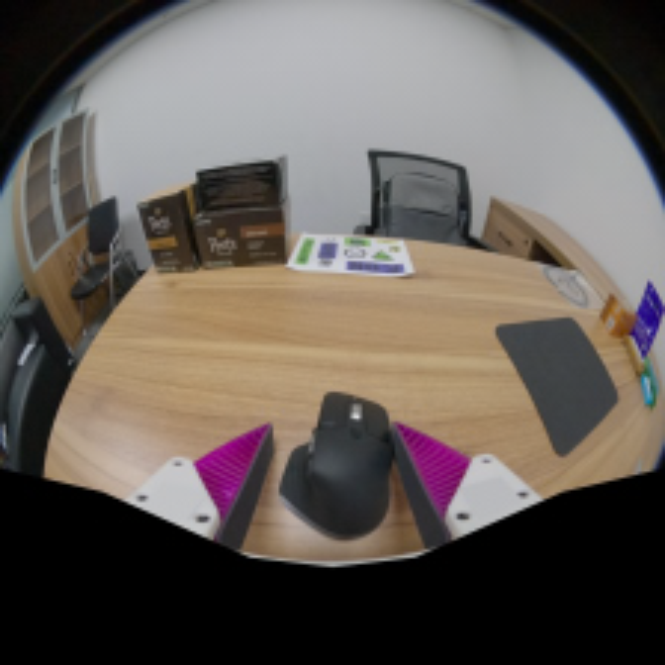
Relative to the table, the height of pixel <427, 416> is 0 cm.
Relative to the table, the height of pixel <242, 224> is 8 cm.
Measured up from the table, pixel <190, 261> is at 2 cm.
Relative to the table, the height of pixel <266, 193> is 12 cm.
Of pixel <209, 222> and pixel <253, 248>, pixel <209, 222> is higher.
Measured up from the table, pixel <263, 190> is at 12 cm.
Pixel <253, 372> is 0 cm above the table.
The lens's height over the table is 21 cm.
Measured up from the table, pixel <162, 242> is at 7 cm.
